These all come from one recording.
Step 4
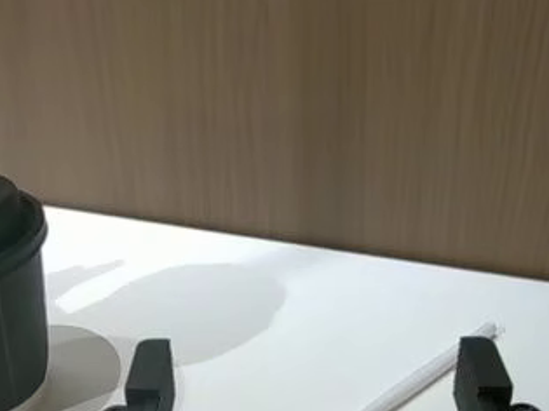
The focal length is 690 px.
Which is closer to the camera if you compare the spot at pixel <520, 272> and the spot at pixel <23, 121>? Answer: the spot at pixel <520, 272>
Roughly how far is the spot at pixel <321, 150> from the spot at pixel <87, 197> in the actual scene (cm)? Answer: 19 cm
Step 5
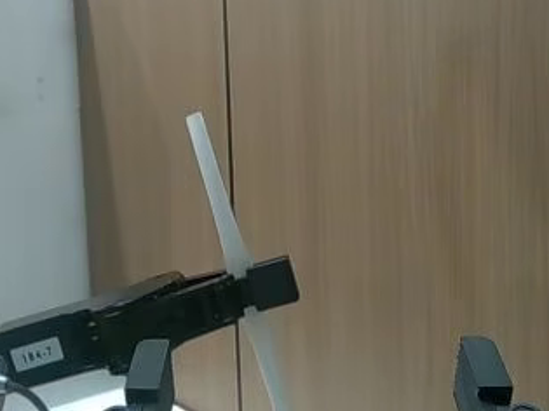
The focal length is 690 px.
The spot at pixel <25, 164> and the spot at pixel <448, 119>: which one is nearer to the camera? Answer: the spot at pixel <448, 119>
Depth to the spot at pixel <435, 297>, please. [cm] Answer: 46 cm
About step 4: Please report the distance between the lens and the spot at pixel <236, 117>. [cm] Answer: 43 cm
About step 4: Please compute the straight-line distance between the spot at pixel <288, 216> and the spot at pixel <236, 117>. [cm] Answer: 8 cm
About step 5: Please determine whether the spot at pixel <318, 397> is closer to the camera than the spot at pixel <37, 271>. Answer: yes
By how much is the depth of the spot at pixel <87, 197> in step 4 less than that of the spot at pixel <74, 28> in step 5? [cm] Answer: 35 cm
